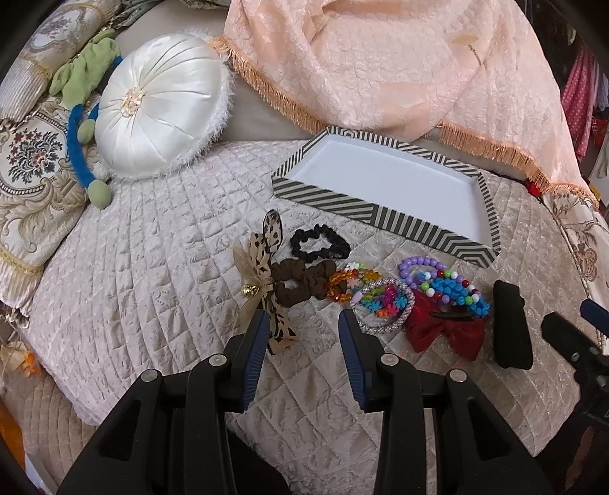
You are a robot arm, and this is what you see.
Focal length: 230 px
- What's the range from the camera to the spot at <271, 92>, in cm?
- Estimated at 42.4 centimeters.
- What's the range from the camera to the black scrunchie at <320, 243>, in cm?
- Estimated at 28.2 centimeters.
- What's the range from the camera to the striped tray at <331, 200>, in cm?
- Estimated at 29.6 centimeters.
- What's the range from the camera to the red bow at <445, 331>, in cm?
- Estimated at 19.1 centimeters.
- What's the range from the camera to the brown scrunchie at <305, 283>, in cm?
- Estimated at 22.3 centimeters.
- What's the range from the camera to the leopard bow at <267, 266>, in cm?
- Estimated at 23.2 centimeters.
